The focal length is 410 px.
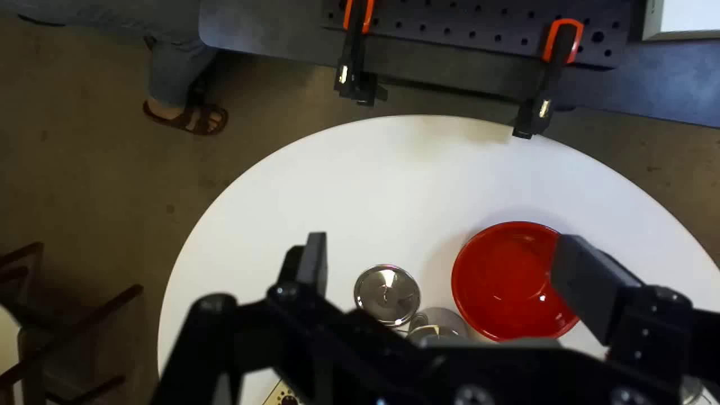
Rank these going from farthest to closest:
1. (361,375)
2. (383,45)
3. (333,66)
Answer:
(333,66) > (383,45) > (361,375)

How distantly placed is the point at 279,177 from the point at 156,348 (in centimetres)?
149.4

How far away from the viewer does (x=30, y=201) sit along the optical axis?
5.855 feet

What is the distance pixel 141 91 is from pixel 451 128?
1.413 m

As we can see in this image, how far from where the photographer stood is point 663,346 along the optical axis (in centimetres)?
8.9

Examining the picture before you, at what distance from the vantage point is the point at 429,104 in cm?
121.1

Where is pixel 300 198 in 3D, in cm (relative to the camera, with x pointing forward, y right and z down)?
(62.5, -9.2, -0.7)

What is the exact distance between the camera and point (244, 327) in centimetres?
10.7

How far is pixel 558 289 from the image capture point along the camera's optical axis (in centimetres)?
15.8

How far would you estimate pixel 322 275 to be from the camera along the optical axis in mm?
137

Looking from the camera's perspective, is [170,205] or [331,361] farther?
[170,205]

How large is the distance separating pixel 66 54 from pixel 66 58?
15 mm

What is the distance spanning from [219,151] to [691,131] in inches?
57.77

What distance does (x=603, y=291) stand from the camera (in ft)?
0.427

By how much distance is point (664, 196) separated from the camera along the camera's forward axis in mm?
1164

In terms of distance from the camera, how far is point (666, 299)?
0.114 metres

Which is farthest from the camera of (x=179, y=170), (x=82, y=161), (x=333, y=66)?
(x=82, y=161)

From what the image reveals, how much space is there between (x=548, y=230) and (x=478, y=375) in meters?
0.453

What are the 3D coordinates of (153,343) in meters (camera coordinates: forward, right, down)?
(1.747, -0.876, 0.593)

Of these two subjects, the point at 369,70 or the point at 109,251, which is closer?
the point at 369,70

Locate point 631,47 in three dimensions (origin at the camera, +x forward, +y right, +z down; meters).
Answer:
(0.433, 0.284, -0.163)

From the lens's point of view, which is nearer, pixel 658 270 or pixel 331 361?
pixel 331 361

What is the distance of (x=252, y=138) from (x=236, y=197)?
86.2 cm
